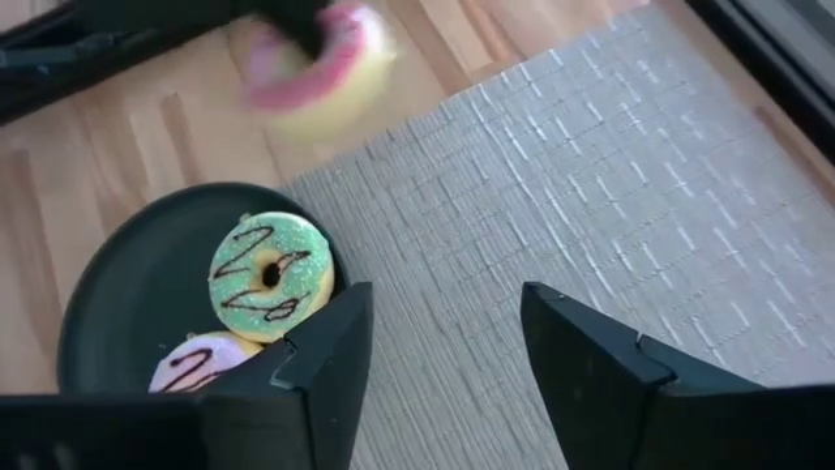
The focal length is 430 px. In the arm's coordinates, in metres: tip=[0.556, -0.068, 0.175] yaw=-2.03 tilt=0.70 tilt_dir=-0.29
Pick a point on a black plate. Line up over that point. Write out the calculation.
Black plate: at (140, 304)
Spot straight below the gripper: (469, 350)
Error right in the picture ≈ -0.228 m
Error up in the picture ≈ 0.029 m
Picture right, in the arm's axes = (cos(yaw), sin(yaw)) = (cos(-2.03), sin(-2.03)) = (-0.443, -0.896)
Picture up, in the arm's axes = (-sin(yaw), cos(yaw)) = (0.896, -0.443)
Move = error right * picture right + error up * picture up = -0.228 * (-0.443, -0.896) + 0.029 * (0.896, -0.443) = (0.127, 0.191) m
Target = tip + move = (0.556, -0.068) + (0.127, 0.191) = (0.683, 0.123) m
Distance to move = sqrt(0.127^2 + 0.191^2) = 0.229 m
Already lined up (within 0.02 m)? 0.229 >= 0.02, so no
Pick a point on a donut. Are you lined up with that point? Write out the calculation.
Donut: at (270, 273)
Spot straight below the gripper: (469, 350)
Error right in the picture ≈ -0.127 m
Error up in the picture ≈ 0.048 m
Picture right, in the arm's axes = (cos(yaw), sin(yaw)) = (cos(-2.03), sin(-2.03)) = (-0.443, -0.896)
Picture up, in the arm's axes = (-sin(yaw), cos(yaw)) = (0.896, -0.443)
Move = error right * picture right + error up * picture up = -0.127 * (-0.443, -0.896) + 0.048 * (0.896, -0.443) = (0.099, 0.093) m
Target = tip + move = (0.556, -0.068) + (0.099, 0.093) = (0.655, 0.025) m
Distance to move = sqrt(0.099^2 + 0.093^2) = 0.136 m
Lined up (within 0.02 m)? 0.136 >= 0.02, so no
